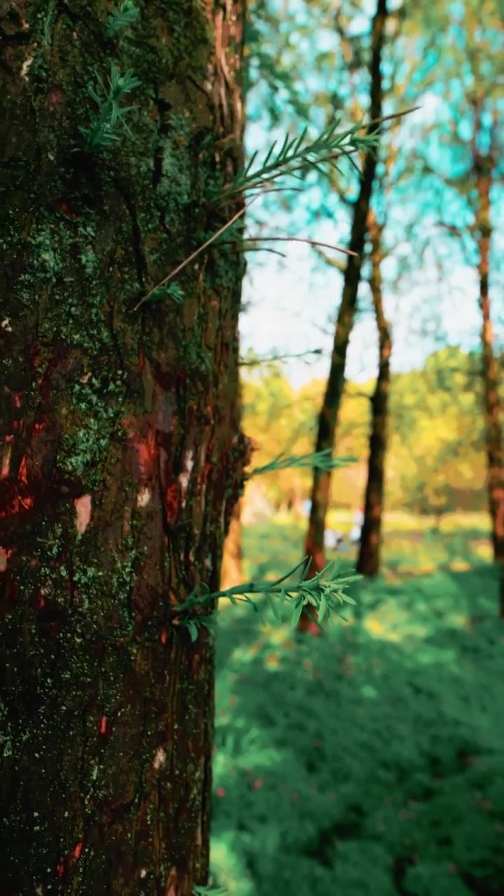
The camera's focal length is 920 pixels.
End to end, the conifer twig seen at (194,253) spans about 4 inches.
